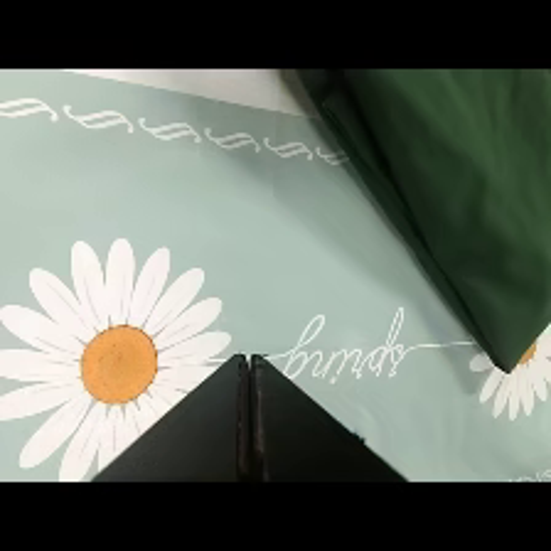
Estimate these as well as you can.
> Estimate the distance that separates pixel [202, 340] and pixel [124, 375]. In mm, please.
The distance from pixel [202, 340] to pixel [124, 375] is 44 mm.
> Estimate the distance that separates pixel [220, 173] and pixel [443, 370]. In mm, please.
The distance from pixel [220, 173] to pixel [443, 370] is 210 mm.
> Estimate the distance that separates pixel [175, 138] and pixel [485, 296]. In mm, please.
The distance from pixel [175, 138] to pixel [485, 296] is 220 mm.
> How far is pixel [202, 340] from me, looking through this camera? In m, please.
Measured from the camera, pixel [202, 340] is 0.302 m away.
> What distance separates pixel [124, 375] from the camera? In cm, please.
From the lens, pixel [124, 375] is about 28.1 cm away.
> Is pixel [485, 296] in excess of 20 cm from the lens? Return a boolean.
True
